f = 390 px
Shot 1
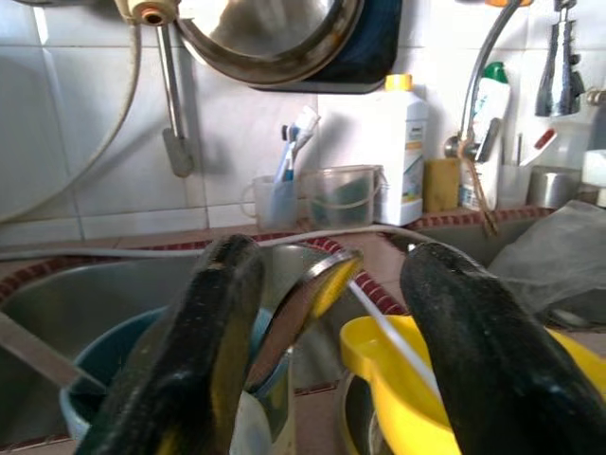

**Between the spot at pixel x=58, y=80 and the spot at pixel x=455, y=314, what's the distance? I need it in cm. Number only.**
62

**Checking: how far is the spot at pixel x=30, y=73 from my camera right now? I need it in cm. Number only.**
52

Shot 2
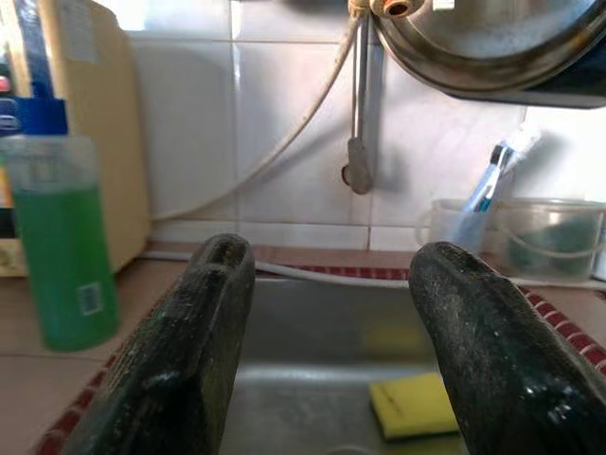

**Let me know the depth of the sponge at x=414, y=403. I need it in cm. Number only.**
44

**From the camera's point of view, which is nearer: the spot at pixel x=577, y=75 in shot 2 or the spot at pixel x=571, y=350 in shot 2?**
spot at pixel x=571, y=350 in shot 2

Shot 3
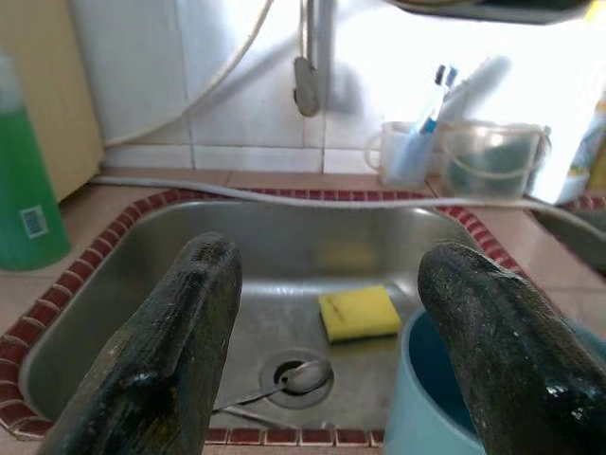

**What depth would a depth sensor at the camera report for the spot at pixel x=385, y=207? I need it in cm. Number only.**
49

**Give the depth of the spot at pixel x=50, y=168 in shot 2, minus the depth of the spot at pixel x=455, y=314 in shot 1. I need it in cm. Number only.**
20

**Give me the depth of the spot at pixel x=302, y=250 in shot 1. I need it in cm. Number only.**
56

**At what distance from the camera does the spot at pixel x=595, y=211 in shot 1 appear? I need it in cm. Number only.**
58

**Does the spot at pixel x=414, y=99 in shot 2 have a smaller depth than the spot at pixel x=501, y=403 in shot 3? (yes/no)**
No.

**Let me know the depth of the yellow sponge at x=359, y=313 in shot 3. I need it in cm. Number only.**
49

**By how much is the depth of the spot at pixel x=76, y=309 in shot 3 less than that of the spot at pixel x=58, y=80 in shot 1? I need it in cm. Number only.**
20

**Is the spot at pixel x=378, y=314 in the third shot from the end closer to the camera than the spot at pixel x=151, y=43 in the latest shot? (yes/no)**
Yes.

